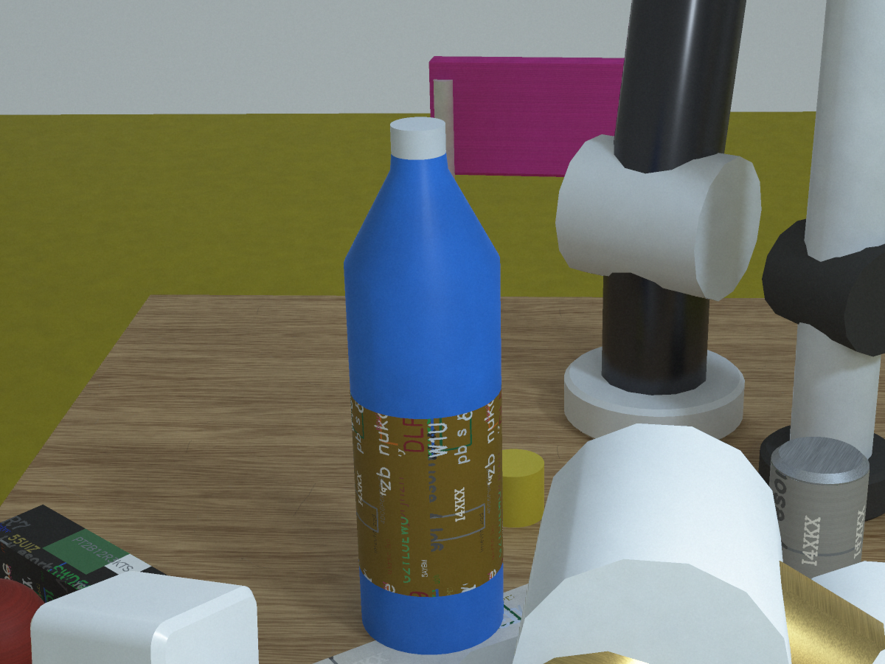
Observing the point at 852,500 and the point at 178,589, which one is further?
the point at 852,500

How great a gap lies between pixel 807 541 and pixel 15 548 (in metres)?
0.48

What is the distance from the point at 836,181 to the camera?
96.4 centimetres

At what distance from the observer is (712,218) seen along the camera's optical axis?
1079mm

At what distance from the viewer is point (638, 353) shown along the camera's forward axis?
1.14 m

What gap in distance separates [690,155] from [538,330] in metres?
0.32

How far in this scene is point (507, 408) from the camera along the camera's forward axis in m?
1.22

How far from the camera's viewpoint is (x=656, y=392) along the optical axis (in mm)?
1148

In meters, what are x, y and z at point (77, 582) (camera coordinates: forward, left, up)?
(0.908, 0.218, -0.150)

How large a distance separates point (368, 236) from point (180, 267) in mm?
3136

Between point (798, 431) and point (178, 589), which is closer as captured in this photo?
point (178, 589)

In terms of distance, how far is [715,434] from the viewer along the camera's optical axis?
1.14 meters

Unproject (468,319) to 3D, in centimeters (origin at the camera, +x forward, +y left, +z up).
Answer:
(82.8, -1.4, 0.7)

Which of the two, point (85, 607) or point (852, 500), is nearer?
point (85, 607)

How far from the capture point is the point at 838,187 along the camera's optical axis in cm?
96.5

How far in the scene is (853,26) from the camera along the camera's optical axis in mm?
928

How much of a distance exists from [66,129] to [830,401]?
14.918ft
